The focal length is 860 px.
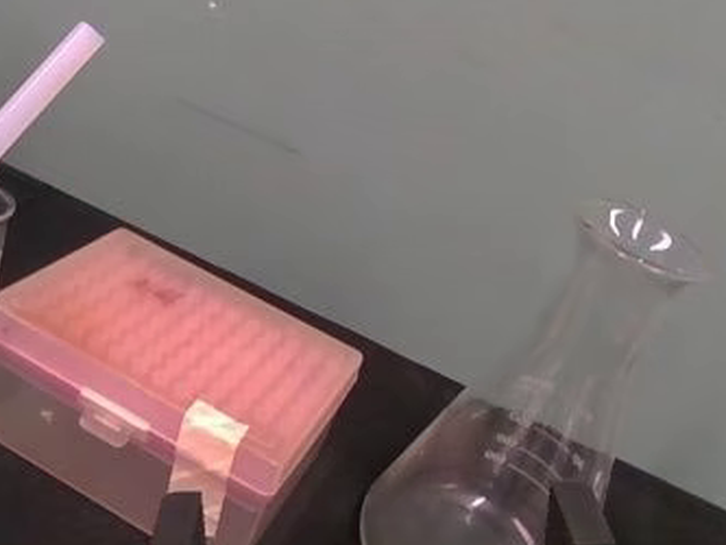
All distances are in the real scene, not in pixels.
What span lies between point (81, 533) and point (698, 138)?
0.494m

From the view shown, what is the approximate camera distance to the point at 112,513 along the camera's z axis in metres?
0.295

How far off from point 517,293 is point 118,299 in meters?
0.435

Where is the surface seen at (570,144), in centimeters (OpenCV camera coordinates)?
(15.2, -9.5, 63.4)

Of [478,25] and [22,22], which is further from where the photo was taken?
[22,22]

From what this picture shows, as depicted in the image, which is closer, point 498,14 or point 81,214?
point 81,214

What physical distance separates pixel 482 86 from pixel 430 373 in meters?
0.280

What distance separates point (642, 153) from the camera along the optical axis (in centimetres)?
62.2

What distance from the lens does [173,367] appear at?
29.3 centimetres

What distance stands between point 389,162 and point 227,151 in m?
0.140

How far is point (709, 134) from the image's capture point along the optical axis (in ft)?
1.979

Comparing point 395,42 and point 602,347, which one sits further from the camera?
point 395,42

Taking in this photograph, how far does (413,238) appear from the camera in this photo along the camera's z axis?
700 millimetres

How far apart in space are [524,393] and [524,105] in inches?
15.80

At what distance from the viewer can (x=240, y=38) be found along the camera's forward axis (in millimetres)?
675

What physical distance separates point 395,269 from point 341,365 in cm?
39.3

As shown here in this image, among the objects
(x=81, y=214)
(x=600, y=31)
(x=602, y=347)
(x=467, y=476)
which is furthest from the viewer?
(x=600, y=31)

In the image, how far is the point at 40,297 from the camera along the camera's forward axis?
29.3cm

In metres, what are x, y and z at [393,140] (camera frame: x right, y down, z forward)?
(0.024, -0.104, 0.671)

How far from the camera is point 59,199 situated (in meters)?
0.456

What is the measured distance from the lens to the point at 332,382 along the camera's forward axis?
31.6 centimetres

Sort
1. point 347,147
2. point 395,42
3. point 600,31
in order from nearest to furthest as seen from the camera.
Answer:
point 600,31
point 395,42
point 347,147

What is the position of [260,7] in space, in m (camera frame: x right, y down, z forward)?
(-0.081, -0.209, 0.661)
